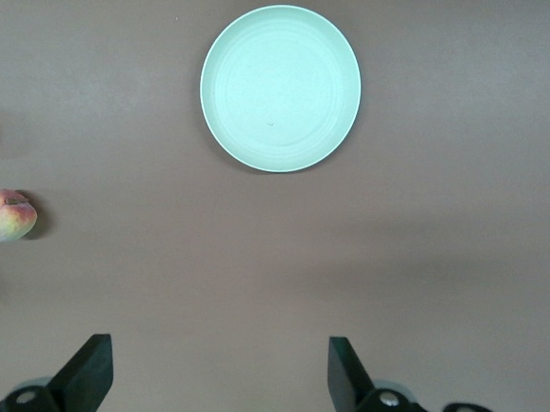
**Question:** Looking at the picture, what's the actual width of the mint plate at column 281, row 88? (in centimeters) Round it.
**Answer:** Around 23 centimeters

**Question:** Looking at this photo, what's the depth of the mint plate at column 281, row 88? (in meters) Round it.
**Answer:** Around 0.54 meters

